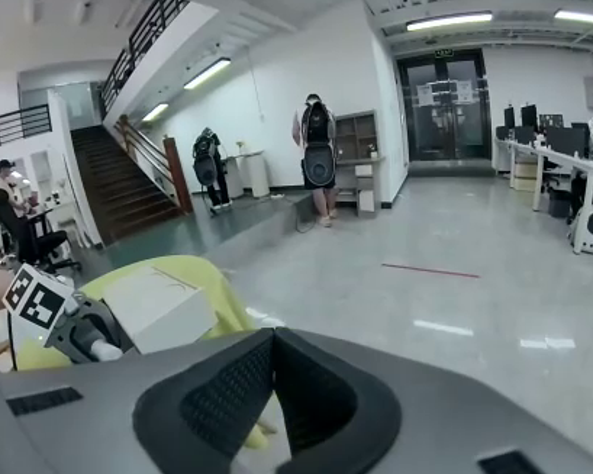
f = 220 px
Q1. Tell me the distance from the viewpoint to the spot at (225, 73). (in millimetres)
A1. 3316 millimetres

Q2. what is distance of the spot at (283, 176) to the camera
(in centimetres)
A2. 362.3 centimetres

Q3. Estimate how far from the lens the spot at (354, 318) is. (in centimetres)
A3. 131.6 centimetres

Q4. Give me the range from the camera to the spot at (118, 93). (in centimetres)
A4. 365.1 centimetres

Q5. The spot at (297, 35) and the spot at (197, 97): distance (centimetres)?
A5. 260.6 centimetres

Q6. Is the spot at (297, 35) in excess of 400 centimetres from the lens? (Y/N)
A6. N

